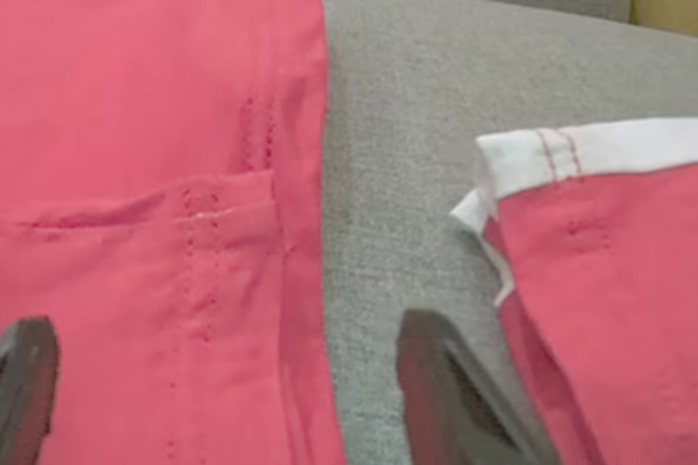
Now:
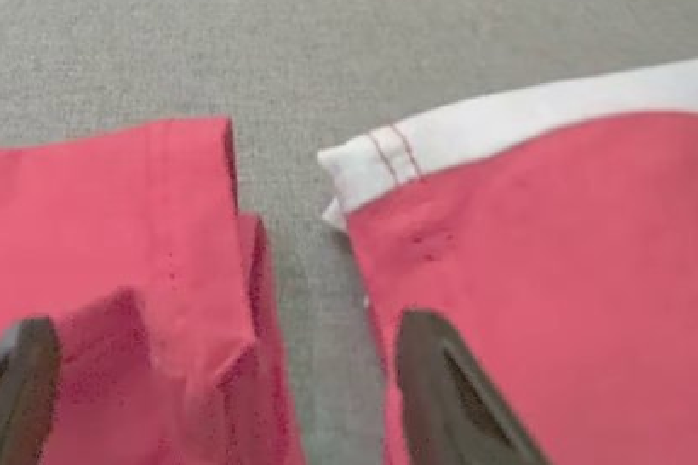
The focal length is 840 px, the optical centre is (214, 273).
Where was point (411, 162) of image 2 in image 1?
[573, 161]
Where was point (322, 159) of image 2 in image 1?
[482, 144]
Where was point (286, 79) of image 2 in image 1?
[395, 83]
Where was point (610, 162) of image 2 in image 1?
out of view
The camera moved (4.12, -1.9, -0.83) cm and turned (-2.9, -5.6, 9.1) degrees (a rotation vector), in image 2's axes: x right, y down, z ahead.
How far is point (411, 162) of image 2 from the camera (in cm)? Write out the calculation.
Same point in image 1: (573, 161)
Lens distortion: small
Without the rotation = (573, 161) rotated by (2.9, 5.6, -9.1) degrees = (651, 46)
Parallax in x = 651 − 411 = 240 px
Pixels from centre = 651 − 214 = 437 px
Depth = (focal length × move right − pixels from centre × move ahead) ÷ parallax = (840 × 4.12 − 437 × (-0.83)) ÷ 240 = (3460.8 − (-362.71)) ÷ 240 = 3823.51 ÷ 240 = 15.9 cm
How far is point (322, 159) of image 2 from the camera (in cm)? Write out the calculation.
Same point in image 1: (482, 144)
Lens distortion: small
Without the rotation = (482, 144) rotated by (2.9, 5.6, -9.1) degrees = (550, 45)
Parallax in x = 550 − 322 = 228 px
Pixels from centre = 550 − 214 = 336 px
Depth = (focal length × move right − pixels from centre × move ahead) ÷ parallax = (840 × 4.12 − 336 × (-0.83)) ÷ 228 = (3460.8 − (-278.88)) ÷ 228 = 3739.68 ÷ 228 = 16.4 cm
